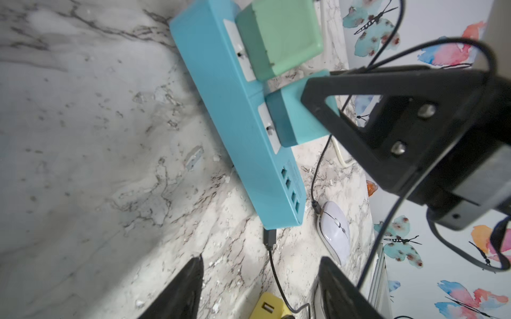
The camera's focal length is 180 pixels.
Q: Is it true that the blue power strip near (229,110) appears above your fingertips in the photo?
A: yep
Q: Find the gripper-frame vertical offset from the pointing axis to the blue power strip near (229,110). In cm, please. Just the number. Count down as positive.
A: -6.3
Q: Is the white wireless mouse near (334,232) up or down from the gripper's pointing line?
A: down
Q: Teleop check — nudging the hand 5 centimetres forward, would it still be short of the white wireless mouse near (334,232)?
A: yep
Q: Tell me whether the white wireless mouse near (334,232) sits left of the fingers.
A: nope
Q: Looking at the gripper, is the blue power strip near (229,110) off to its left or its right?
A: left
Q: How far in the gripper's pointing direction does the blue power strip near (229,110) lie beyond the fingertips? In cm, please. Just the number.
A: 5.7
